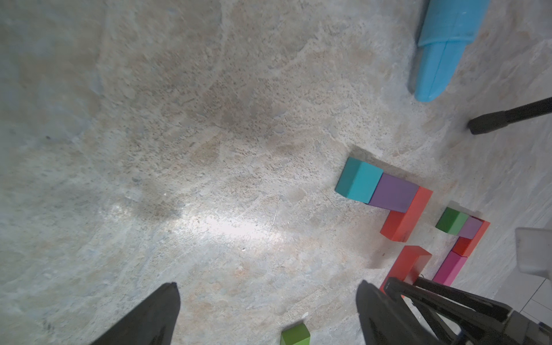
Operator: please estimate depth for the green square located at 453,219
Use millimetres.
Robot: ~245 millimetres
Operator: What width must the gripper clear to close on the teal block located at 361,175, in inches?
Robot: ~1.2 inches
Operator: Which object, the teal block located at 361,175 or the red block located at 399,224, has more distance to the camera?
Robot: The red block
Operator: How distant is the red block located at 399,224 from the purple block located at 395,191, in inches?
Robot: ~1.8 inches
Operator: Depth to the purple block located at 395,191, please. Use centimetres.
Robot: ~17.4 centimetres
